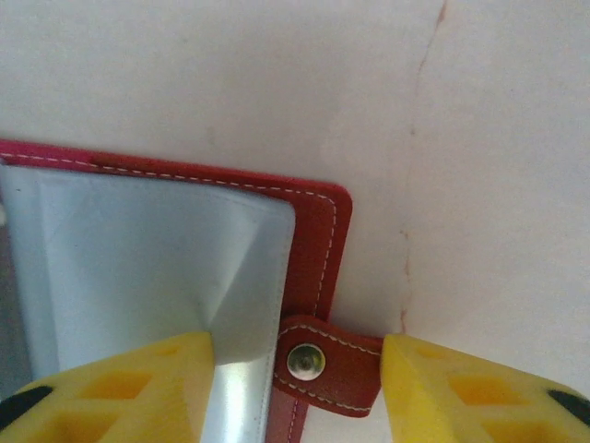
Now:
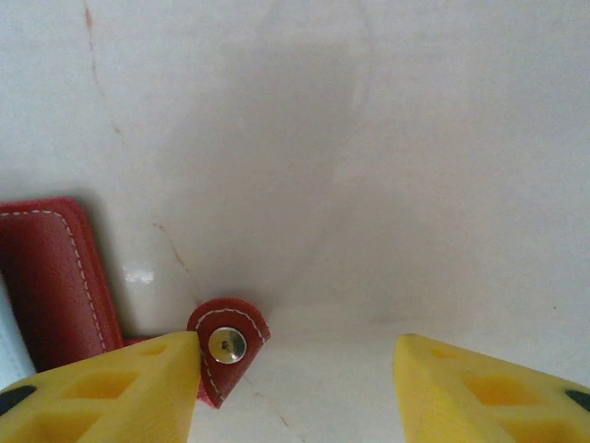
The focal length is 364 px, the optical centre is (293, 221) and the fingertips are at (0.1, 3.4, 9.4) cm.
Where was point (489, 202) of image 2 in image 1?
out of view
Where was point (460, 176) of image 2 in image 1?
out of view
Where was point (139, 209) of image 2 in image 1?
[395, 215]
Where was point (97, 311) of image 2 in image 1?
[322, 291]
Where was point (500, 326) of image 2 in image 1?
out of view
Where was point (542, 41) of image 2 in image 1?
out of view
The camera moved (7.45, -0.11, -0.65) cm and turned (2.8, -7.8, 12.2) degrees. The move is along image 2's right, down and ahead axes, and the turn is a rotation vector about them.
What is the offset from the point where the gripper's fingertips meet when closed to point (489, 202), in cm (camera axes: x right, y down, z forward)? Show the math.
In image 1: out of view, so can't triangulate
Depth ≈ 9.2 cm
Right of the camera = (x - centre x) · depth / focal length = (489 - 293) · 9.2 / 364 = 5.0 cm
Down from the camera = (y - centre y) · depth / focal length = (202 - 221) · 9.2 / 364 = -0.5 cm
From the fingertips = (right, down, depth) - fingertips = (5.0, -0.5, 9.2) - (0.1, 3.4, 9.4) = (4.9, -3.9, -0.2) cm
Between the fingers? no
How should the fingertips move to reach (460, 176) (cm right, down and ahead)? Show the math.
In image 1: out of view, so can't triangulate
Depth ≈ 8.9 cm
Right of the camera = (x - centre x) · depth / focal length = (460 - 293) · 8.9 / 364 = 4.1 cm
Down from the camera = (y - centre y) · depth / focal length = (176 - 221) · 8.9 / 364 = -1.1 cm
From the fingertips = (right, down, depth) - fingertips = (4.1, -1.1, 8.9) - (0.1, 3.4, 9.4) = (4.0, -4.5, -0.5) cm
Between the fingers? no
